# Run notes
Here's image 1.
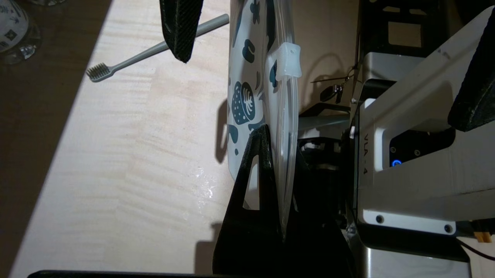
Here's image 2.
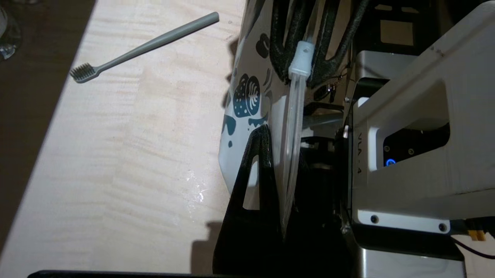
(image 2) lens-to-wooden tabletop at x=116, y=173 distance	25 cm
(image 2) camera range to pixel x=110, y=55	28 cm
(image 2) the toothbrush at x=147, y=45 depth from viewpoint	29 cm
